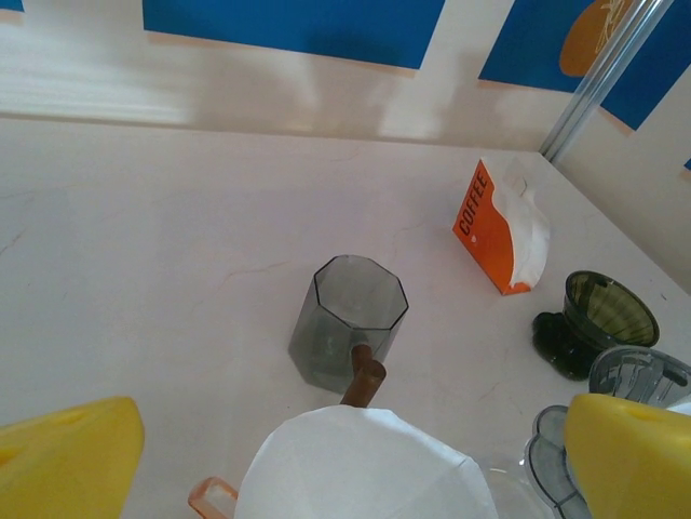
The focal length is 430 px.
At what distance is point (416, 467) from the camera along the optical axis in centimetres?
18.5

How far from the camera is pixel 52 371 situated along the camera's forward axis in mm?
339

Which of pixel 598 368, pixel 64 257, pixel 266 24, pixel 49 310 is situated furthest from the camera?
pixel 266 24

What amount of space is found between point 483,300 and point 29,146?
0.594m

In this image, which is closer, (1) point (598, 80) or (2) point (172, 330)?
(2) point (172, 330)

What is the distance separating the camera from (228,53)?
23.25 inches

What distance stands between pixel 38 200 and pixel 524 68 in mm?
789

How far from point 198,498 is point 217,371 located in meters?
0.136

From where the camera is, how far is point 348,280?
1.250 ft

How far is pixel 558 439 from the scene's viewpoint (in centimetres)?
27.3

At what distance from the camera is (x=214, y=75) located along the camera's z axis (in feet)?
1.982

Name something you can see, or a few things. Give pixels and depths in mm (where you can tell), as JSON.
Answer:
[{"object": "dark green dripper", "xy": [594, 320]}, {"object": "orange COFFEE box", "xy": [481, 222], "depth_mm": 558}]

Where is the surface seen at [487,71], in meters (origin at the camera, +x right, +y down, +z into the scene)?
(0.253, -0.334, 0.754)

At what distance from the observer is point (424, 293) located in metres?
0.516

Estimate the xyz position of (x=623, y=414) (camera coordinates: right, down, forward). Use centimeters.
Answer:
(5.2, 2.9, 7.8)

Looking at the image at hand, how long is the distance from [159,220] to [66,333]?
0.166 metres

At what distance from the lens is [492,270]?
560 mm

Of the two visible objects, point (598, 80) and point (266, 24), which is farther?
point (598, 80)
